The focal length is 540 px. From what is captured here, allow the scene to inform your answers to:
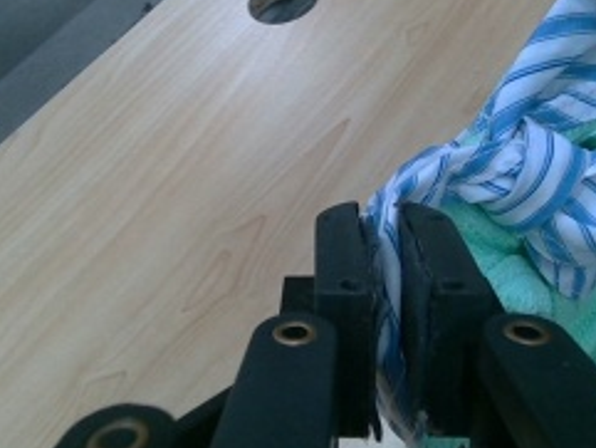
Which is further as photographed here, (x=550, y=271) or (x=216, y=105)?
(x=216, y=105)

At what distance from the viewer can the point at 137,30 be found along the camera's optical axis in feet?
1.230

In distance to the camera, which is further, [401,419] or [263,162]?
[263,162]

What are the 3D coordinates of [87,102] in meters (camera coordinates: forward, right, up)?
(0.352, -0.135, 0.078)

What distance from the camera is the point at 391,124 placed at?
0.286 meters

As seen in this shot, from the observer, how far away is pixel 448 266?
0.077 meters

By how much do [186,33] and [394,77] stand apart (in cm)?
15.0

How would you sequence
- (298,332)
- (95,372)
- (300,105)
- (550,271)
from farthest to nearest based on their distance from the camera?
(300,105) → (95,372) → (550,271) → (298,332)

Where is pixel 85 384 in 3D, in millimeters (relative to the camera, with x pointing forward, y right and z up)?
(256, -99, -75)

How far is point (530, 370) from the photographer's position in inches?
2.41

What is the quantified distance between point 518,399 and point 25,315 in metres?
0.280

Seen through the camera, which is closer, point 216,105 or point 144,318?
point 144,318

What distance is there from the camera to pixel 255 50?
1.112 feet

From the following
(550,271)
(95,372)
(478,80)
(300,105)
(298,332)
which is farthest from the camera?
(300,105)

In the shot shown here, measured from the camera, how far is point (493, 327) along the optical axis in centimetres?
6.9

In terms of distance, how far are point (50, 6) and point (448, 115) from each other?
1385 millimetres

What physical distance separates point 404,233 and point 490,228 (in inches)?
1.19

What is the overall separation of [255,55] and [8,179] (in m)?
0.169

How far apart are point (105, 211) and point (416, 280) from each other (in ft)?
0.840

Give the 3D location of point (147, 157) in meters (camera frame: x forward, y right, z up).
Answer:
(0.317, -0.087, 0.039)

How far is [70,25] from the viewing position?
1308mm

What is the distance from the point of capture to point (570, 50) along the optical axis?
119 mm

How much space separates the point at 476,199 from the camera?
0.098 metres
